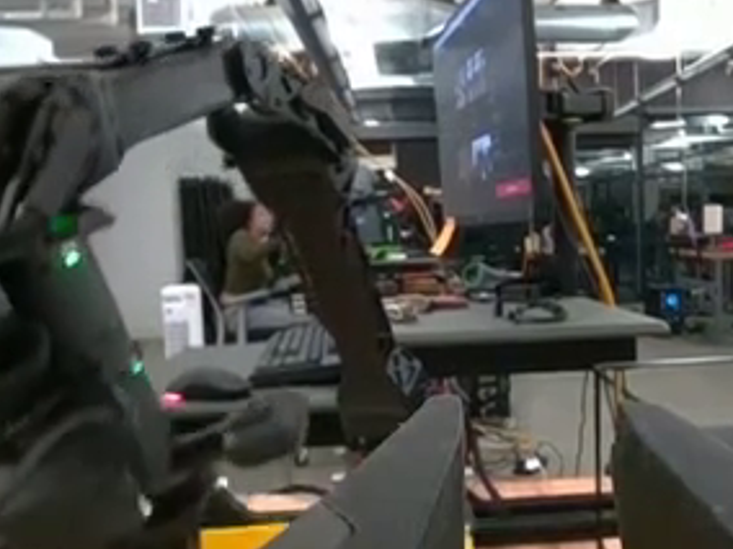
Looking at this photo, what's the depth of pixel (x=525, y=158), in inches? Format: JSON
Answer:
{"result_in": 42.9}
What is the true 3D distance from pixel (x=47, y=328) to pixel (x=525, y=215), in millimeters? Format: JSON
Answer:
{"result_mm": 806}
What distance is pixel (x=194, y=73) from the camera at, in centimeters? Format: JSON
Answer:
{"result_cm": 48.6}
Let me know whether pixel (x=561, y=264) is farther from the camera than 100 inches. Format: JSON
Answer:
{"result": false}
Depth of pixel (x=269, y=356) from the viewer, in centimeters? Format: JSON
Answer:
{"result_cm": 116.5}
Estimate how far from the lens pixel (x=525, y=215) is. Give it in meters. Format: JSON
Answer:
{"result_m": 1.097}
